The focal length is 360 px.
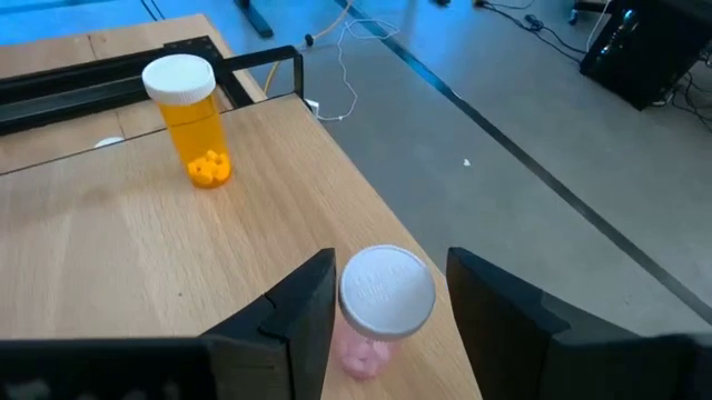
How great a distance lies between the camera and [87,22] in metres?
1.954

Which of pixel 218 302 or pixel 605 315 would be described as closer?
pixel 218 302

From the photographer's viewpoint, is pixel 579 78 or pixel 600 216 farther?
pixel 579 78

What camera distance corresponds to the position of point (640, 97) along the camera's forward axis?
6.706ft

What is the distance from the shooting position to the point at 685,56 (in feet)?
5.955

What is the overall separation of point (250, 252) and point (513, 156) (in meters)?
1.719

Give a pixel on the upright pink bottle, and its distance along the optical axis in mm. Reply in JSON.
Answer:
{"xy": [382, 311], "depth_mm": 92}

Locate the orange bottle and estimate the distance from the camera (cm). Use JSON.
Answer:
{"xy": [191, 120], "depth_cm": 15.2}

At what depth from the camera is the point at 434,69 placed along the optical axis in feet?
6.794

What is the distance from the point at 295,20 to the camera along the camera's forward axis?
2.260 metres

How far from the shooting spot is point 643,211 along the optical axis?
1559 mm

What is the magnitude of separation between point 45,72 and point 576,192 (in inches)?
69.53

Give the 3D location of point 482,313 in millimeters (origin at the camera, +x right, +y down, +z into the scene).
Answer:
(27, 26, 81)

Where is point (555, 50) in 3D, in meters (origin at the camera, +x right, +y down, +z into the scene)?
(1.278, -0.992, 2.372)

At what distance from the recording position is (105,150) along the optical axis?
0.192 metres

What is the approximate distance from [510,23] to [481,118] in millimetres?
1173

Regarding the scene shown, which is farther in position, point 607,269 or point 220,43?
point 607,269

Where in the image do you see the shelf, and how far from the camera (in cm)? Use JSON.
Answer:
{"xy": [132, 256], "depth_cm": 15.8}

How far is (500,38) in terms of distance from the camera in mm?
2385
